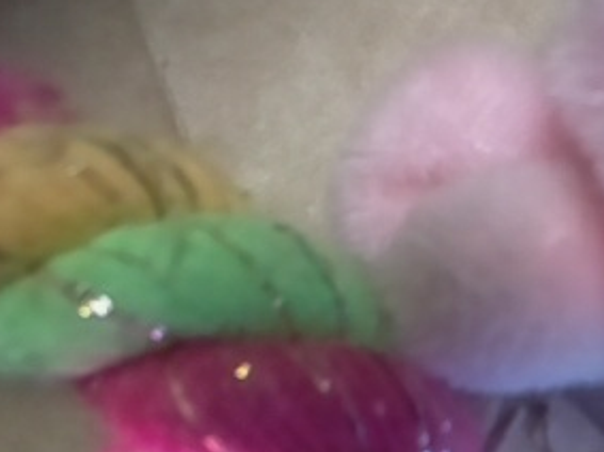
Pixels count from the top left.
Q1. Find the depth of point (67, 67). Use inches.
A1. Approx. 3.3 inches

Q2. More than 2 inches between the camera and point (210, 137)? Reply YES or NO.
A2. YES

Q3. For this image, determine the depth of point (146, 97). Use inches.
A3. Approx. 3.2 inches

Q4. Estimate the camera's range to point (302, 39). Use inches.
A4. Approx. 3.0 inches

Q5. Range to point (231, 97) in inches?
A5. Approx. 3.1 inches

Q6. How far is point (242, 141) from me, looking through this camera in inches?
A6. Approx. 3.0 inches

